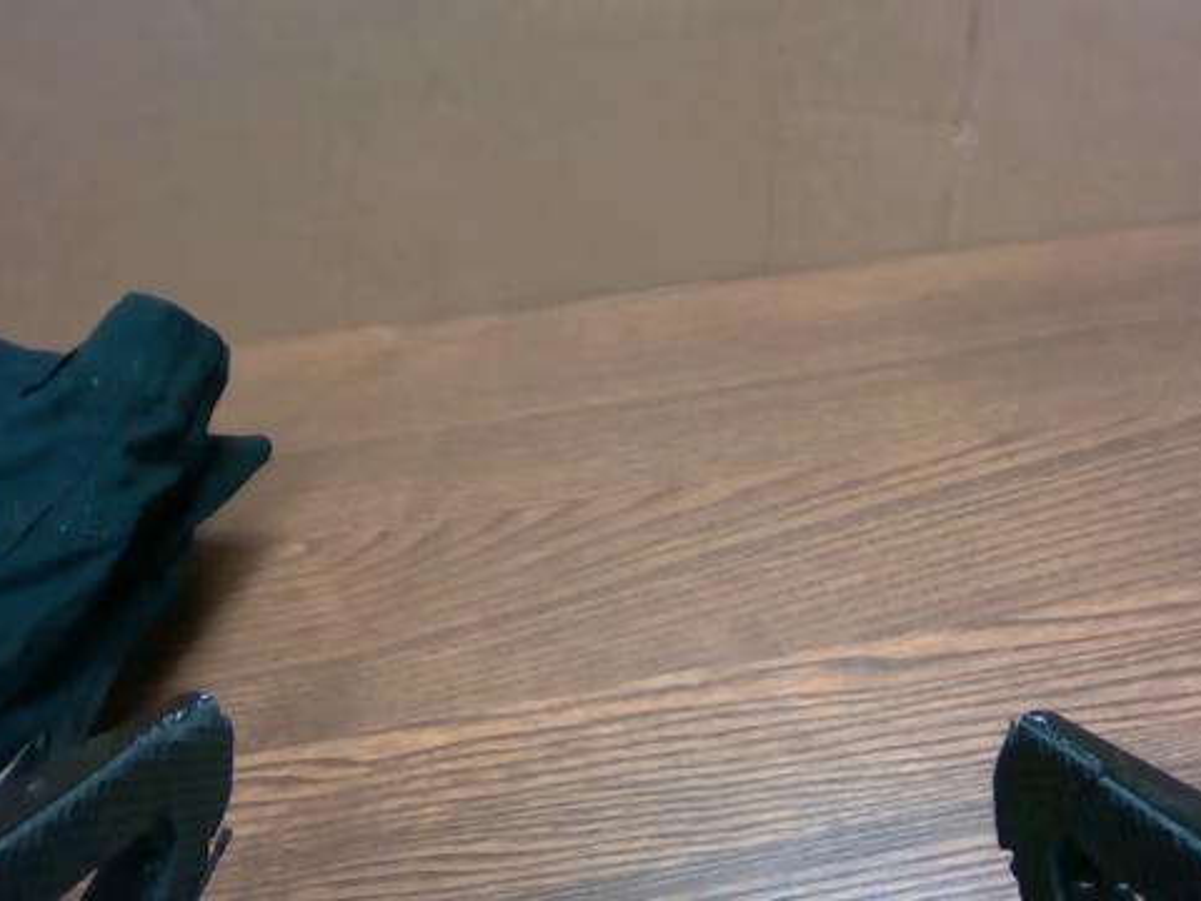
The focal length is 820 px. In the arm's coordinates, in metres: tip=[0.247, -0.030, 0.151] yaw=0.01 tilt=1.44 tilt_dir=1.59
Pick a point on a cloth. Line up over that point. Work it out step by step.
Cloth: at (26, 471)
Going straight down, the gripper lands: below the image
Error right in the image ≈ -0.195 m
Error up in the image ≈ 0.151 m
Image right, in the arm's axes = (cos(yaw), sin(yaw)) = (cos(0.01), sin(0.01)) = (1.000, 0.010)
Image up, in the arm's axes = (-sin(yaw), cos(yaw)) = (-0.010, 1.000)
Move = error right × image right + error up × image up = -0.195 × (1.000, 0.010) + 0.151 × (-0.010, 1.000) = (-0.197, 0.149) m
Target = tip + move = (0.247, -0.030) + (-0.197, 0.149) = (0.050, 0.119) m
Length of the move = √((-0.197)² + 0.149²) = 0.247 m
Lined up before moving (within 0.02 m)? 0.247 ≥ 0.02, so no
